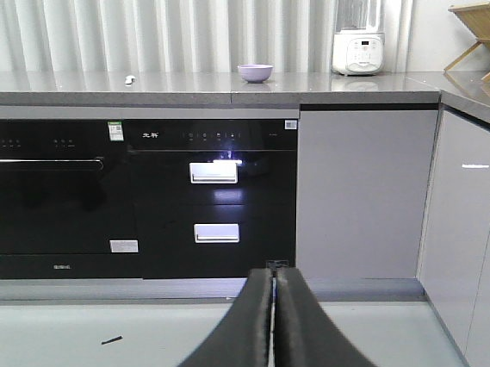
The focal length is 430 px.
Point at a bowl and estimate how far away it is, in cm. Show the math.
Pixel: (255, 73)
Edges: (239, 73), (270, 73)
Apparent span = 270 − 239 = 31 px
Physical span ≈ 11.3 cm
Distance = focal length × physical span / apparent span = 430 × 11.3 / 31 = 156.7 cm
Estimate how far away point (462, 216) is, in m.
1.261
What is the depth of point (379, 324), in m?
1.558
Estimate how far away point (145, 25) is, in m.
1.918
